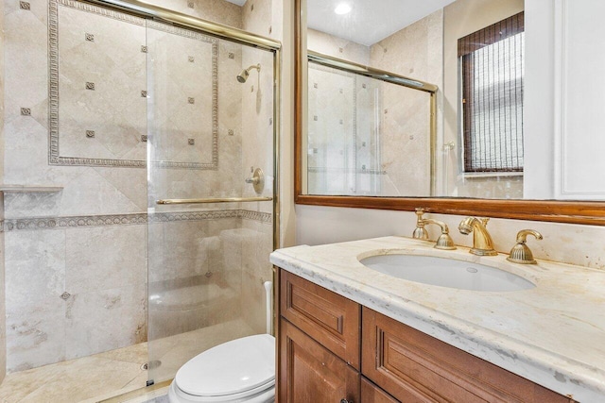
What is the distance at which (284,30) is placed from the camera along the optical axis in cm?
164

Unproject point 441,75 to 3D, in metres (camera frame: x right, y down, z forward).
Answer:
(0.45, -0.40, 0.98)

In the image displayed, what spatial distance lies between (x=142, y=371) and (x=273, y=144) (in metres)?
1.46

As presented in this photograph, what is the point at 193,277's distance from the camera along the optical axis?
1613mm

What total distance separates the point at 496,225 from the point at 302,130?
3.39ft

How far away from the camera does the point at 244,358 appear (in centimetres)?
124

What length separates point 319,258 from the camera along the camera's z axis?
77 centimetres

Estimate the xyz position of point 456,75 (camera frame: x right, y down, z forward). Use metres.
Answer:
(0.47, -0.39, 0.94)

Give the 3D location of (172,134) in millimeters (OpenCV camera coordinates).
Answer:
(-657, -339, 1546)

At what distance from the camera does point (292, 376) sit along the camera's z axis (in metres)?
0.78

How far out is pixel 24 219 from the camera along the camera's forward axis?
1.69 metres

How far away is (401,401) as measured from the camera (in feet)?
1.62

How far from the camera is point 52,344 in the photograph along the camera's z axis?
5.78ft

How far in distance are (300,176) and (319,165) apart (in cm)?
13

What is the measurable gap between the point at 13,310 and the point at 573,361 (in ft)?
7.72

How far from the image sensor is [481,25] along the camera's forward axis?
0.88m

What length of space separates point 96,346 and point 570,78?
2.50 metres

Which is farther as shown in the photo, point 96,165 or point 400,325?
point 96,165

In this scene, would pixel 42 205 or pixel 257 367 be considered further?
pixel 42 205

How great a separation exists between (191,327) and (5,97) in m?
1.57

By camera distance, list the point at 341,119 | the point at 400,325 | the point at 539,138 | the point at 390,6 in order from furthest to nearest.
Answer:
1. the point at 341,119
2. the point at 390,6
3. the point at 539,138
4. the point at 400,325

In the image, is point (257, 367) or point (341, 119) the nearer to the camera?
point (257, 367)

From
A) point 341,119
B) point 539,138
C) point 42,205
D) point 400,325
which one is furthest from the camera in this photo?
point 42,205
